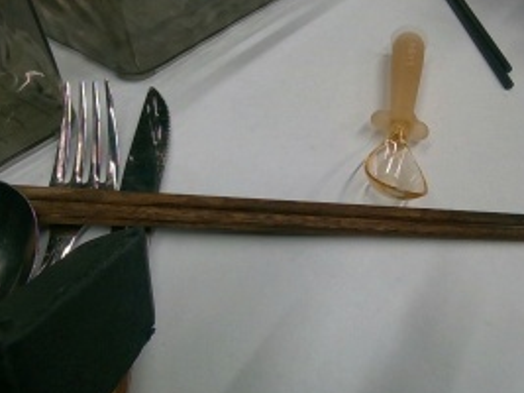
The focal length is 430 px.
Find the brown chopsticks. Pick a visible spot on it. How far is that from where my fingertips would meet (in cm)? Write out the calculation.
Where the fingertips would meet: at (358, 242), depth ≈ 11.4 cm
Brown chopsticks: at (299, 215), depth ≈ 16.0 cm
Ahead = object depth - fingertip depth = 16.0 - 11.4 = 4.6 cm
Right of the fingertips ≈ -1.8 cm
Down from the fingertips ≈ -0.7 cm
Straight-line distance = sqrt(ahead^2 + right^2 + down^2) = sqrt(4.6^2 + (-1.8)^2 + (-0.7)^2) = 5.0 cm
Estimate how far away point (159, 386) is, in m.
0.123
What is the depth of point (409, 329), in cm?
14.5
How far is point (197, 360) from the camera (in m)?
0.129
